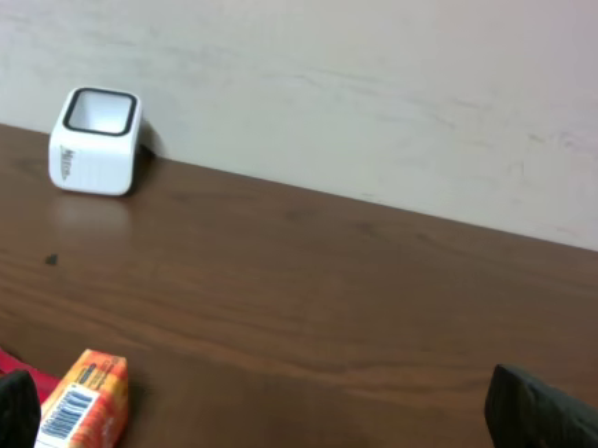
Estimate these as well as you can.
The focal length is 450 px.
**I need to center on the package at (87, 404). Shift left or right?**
Left

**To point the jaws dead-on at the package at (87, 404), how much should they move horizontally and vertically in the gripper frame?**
82 mm to the left; 88 mm down

